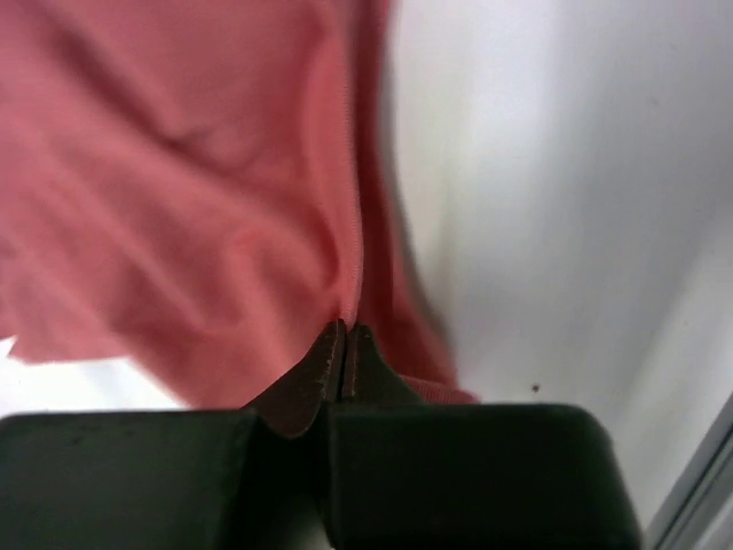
the spot at pixel [644, 440] depth from viewpoint: 18.2 centimeters
the spot at pixel [199, 276] distance from lens: 18.1 centimeters
depth to the spot at pixel [123, 170]: 16.1 centimeters
the spot at pixel [590, 217]/the spot at pixel [266, 336] closer to camera: the spot at pixel [590, 217]
lens-to-spot at pixel [406, 139] distance: 14.9 centimeters
Distance (the spot at pixel [430, 222], the spot at pixel [406, 139]): 3.1 centimeters
